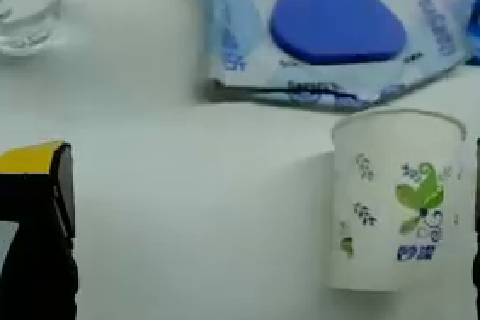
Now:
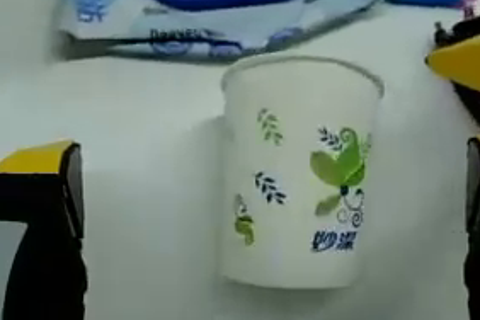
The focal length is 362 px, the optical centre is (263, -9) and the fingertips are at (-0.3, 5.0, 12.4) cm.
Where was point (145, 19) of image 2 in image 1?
[281, 71]
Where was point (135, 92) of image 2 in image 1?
[264, 133]
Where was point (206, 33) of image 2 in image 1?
[332, 86]
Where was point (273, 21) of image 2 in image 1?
[380, 77]
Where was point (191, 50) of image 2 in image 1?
[320, 100]
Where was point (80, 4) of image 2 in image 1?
[224, 54]
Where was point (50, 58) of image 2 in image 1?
[189, 100]
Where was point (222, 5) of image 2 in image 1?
[339, 61]
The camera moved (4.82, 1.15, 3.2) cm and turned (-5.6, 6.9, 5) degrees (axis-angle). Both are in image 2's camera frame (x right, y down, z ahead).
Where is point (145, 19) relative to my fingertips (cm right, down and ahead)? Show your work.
Match in image 1: (281, 71)
Lens distortion: small
Without the rotation = (281, 71) rotated by (5.6, -6.9, -5) degrees = (243, 35)
Parallax in x = 243 - 145 = 98 px
Pixels from centre = 243 - 263 = -20 px
Depth = (focal length * move right - pixels from centre * move ahead) / parallax = (362 * 4.82 - (-20) * 3.2) / 98 = (1744.84 - (-64)) / 98 = 1808.84 / 98 = 18.5 cm
Right of the camera: about -6.2 cm
Down from the camera: about 1.5 cm
From the fingertips = (right, down, depth) - fingertips = (-6.2, 1.5, 18.5) - (-0.3, 5.0, 12.4) = (-5.9, -3.5, 6.1) cm
If I closed now, would that point be between the fingertips? no
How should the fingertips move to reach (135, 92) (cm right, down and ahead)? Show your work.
Match in image 1: (264, 133)
Lens distortion: too large to triangulate
Depth by eye: about 16.0 cm
Right of the camera: about -6.1 cm
Down from the camera: about 4.8 cm
From the fingertips = (right, down, depth) - fingertips = (-6.1, 4.8, 16.0) - (-0.3, 5.0, 12.4) = (-5.8, -0.2, 3.6) cm
If I closed now, would that point be between the fingertips? no
